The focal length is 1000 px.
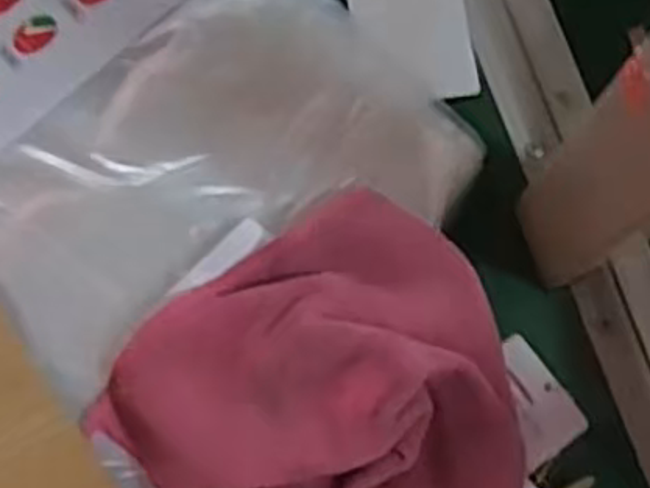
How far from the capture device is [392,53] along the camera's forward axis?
1.463 ft

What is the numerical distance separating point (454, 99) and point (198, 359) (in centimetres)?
16.0

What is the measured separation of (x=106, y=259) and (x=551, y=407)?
0.199 meters

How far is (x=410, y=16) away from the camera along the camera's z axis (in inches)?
17.81

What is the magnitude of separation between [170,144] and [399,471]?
17.0 cm

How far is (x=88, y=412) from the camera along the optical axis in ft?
1.382

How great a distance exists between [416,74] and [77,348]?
0.186m

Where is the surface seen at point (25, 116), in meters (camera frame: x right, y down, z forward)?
(-0.126, -0.054, 0.445)

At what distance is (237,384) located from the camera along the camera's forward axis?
1.302 feet

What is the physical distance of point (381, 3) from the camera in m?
0.454

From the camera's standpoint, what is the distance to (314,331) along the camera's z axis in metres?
0.399

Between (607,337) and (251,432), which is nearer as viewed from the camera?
(251,432)

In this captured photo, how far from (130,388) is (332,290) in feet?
0.298

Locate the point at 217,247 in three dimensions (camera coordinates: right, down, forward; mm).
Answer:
(-45, 2, 431)

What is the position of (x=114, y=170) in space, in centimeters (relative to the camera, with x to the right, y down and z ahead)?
(-8.7, -3.0, 43.4)

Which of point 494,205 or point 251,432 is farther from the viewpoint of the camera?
point 494,205

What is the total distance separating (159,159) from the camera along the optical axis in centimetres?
43.7

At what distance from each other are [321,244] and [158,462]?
0.367 feet

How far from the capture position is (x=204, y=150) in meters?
0.438

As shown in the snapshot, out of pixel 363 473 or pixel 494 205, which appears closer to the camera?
pixel 363 473

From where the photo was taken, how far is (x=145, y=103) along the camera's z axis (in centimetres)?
44.3
